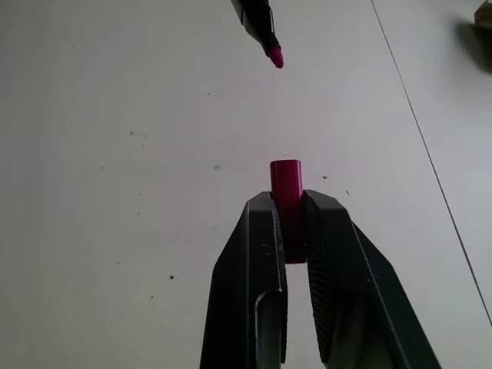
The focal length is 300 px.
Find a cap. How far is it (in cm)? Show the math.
Pixel: (286, 179)
Edges: (285, 160), (291, 263)
Apparent size = sqrt((291 - 285)^2 + (263 - 160)^2) = 103 px
Physical size ≈ 3.2 cm
Distance from the camera = focal length * physical size / apparent size = 300 * 3.2 / 103 = 9.3 cm
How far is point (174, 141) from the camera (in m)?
0.20
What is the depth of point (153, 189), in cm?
18.1
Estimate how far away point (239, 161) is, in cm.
20.8
